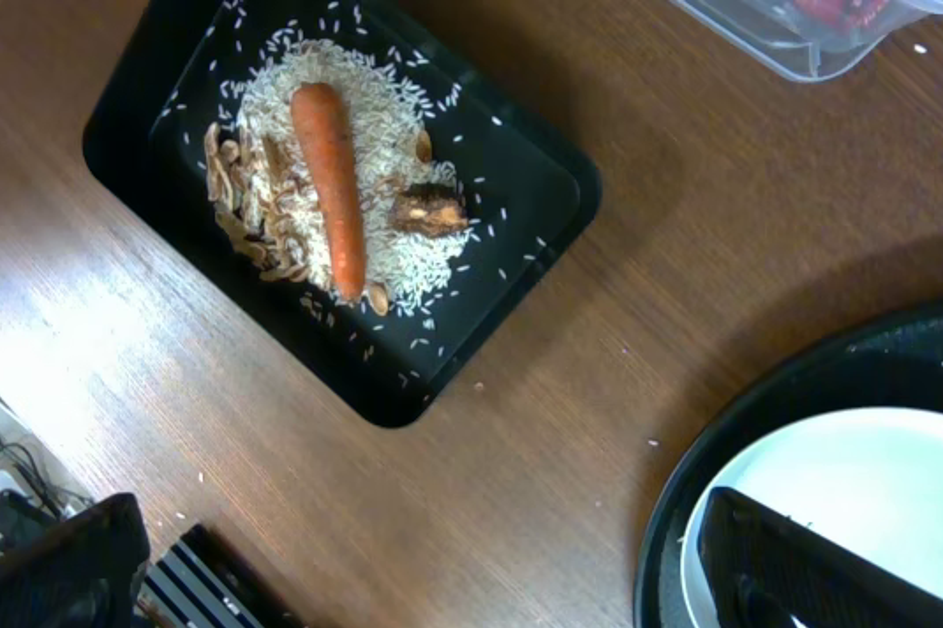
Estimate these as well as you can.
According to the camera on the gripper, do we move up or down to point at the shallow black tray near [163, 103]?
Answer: Up
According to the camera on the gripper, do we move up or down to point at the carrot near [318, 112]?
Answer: Up
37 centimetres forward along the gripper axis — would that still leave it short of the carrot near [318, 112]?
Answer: No
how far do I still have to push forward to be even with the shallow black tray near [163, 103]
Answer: 32.5 centimetres
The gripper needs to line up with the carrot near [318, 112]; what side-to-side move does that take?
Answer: Left 6.2 centimetres
